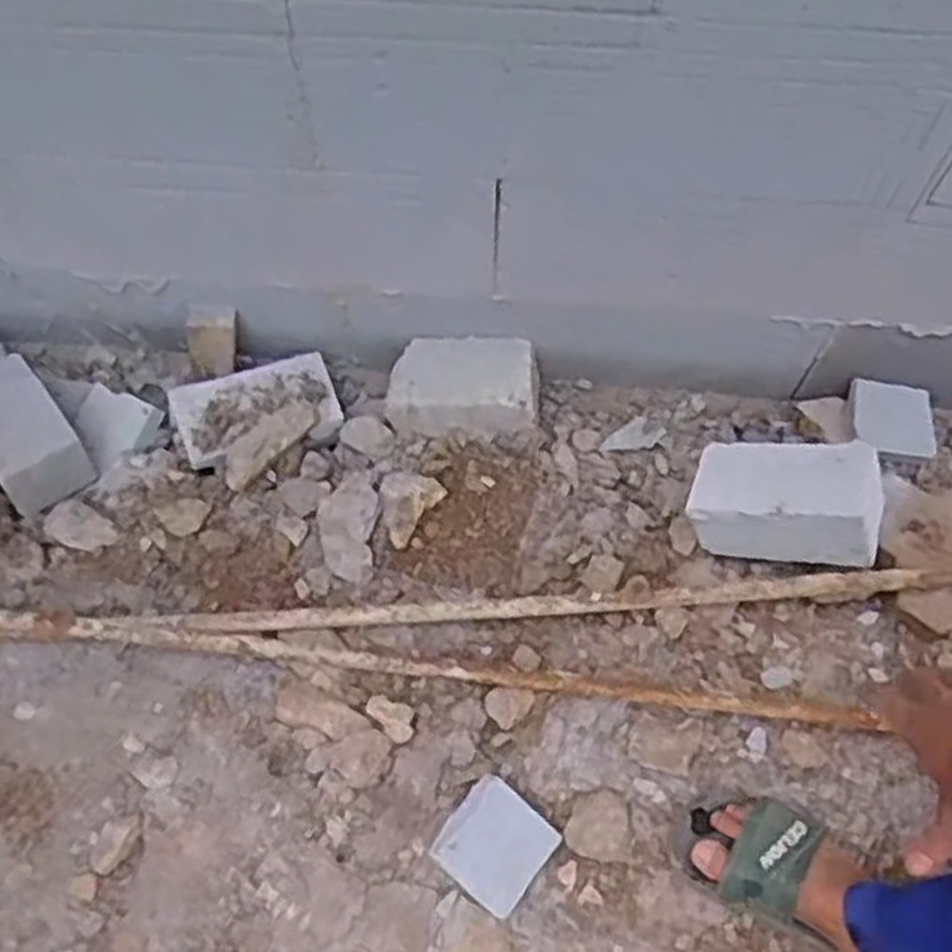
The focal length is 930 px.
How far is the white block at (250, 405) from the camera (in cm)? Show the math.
Endpoints: (177, 432), (335, 391)
Physical size ~ 20.5 cm
Size in pixels = sqrt((335 - 177)**2 + (432 - 391)**2) = 163 px
Distance = focal length * physical size / size in pixels = 930 * 20.5 / 163 = 117.0 cm
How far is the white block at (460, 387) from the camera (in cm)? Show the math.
Endpoints: (387, 388), (538, 385)
Physical size ~ 19.4 cm
Size in pixels = sqrt((538 - 387)**2 + (388 - 385)**2) = 151 px
Distance = focal length * physical size / size in pixels = 930 * 19.4 / 151 = 119.5 cm
